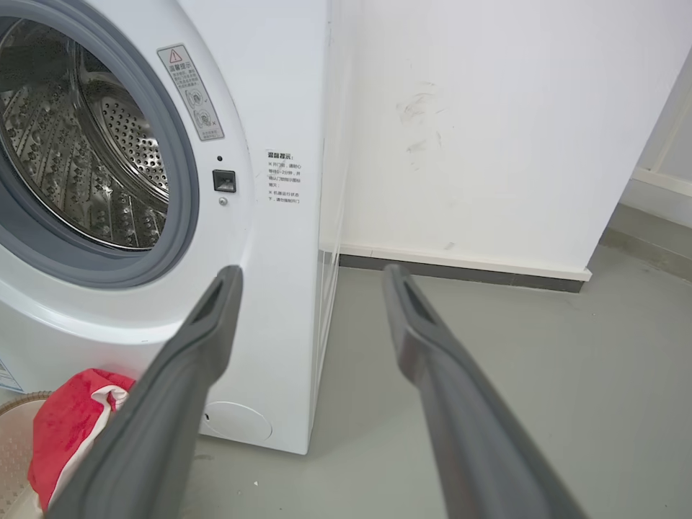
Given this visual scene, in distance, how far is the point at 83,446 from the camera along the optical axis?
425 millimetres

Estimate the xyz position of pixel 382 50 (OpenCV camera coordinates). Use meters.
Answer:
(0.078, -0.458, 0.779)

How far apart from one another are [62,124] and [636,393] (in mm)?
1298

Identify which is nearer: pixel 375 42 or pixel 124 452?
pixel 124 452

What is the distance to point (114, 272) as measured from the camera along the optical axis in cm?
42.4

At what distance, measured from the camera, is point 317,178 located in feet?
1.04

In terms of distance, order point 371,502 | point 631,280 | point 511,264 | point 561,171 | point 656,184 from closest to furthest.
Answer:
point 371,502 → point 561,171 → point 511,264 → point 631,280 → point 656,184

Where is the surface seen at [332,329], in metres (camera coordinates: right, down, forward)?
(-0.035, 0.169, 0.865)

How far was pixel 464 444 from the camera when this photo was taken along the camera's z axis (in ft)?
0.22

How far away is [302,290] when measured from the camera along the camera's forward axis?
1.269 feet

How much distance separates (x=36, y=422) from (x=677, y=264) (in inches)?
65.83

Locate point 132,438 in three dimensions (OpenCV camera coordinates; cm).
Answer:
(-3.6, 3.1, 5.7)

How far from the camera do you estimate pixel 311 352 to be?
443 millimetres

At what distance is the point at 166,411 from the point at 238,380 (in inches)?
18.17

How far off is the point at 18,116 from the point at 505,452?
0.82 m

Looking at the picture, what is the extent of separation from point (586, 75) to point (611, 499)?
78.5cm

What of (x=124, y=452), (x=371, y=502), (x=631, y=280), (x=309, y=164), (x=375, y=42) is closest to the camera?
(x=124, y=452)

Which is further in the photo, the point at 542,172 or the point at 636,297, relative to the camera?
the point at 636,297

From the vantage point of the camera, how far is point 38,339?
0.49 m

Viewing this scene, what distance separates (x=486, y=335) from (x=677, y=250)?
32.19 inches

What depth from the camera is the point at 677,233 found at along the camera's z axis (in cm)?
131.1

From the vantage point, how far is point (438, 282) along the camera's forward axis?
1.07 meters

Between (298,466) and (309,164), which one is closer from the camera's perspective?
(309,164)
